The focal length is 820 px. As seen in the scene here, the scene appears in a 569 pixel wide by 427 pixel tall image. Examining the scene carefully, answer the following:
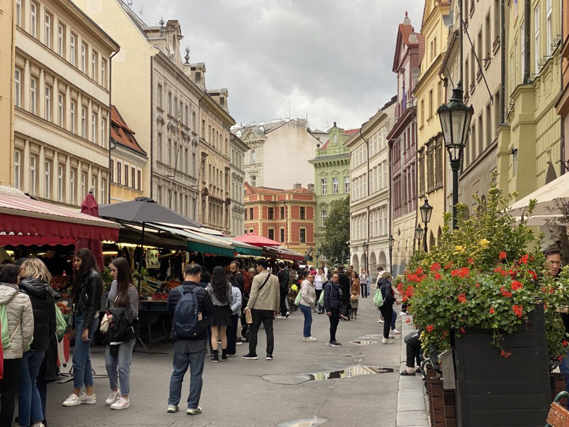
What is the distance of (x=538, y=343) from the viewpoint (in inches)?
264

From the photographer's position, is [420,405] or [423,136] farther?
[423,136]

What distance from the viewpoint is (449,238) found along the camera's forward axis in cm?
881

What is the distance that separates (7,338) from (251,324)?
26.7ft

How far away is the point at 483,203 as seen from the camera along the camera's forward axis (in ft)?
28.2

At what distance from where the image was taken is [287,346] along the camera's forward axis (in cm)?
1778

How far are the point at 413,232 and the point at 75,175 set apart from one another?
24.4 m

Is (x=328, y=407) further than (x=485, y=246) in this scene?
Yes

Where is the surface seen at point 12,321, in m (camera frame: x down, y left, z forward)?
(0.98, 2.49, 7.46)

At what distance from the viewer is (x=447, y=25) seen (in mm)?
37625

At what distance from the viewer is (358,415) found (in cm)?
959

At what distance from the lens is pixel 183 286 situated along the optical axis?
9.55m

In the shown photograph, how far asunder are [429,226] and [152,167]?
16.7 m

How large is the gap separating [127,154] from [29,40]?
47.1ft

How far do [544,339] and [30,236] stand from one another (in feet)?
26.9

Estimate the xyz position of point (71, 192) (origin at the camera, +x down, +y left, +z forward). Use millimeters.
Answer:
(-932, 9256, 35531)

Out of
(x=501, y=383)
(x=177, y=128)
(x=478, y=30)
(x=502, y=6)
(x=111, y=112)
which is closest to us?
(x=501, y=383)

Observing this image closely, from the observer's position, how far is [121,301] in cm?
973

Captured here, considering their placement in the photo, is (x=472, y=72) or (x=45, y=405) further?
(x=472, y=72)

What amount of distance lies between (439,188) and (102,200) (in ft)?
56.9

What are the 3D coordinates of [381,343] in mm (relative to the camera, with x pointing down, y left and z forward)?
(3002, -2234, 18797)

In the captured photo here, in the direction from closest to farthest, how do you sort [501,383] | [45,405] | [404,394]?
[501,383] < [45,405] < [404,394]

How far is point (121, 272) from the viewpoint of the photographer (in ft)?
32.2
